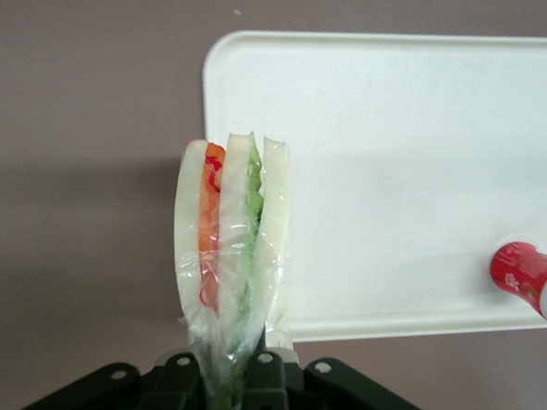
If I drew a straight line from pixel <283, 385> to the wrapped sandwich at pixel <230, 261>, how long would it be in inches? 2.0
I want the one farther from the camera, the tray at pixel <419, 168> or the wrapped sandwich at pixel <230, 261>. tray
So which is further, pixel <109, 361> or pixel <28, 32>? pixel <109, 361>
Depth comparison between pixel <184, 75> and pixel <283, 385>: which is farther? pixel <184, 75>
